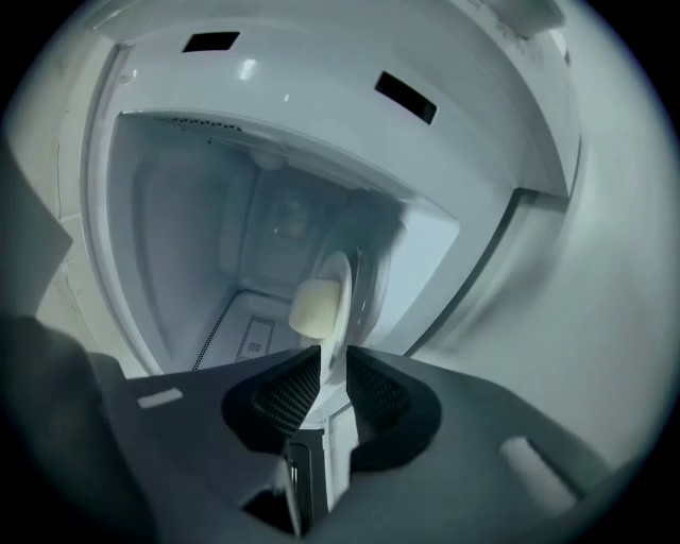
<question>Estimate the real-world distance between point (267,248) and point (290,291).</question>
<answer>12.0 centimetres.</answer>
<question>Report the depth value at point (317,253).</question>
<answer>35.3 centimetres.</answer>
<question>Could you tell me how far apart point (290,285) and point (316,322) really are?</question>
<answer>25.5 centimetres.</answer>
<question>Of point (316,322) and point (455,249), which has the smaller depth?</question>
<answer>Point (455,249).</answer>
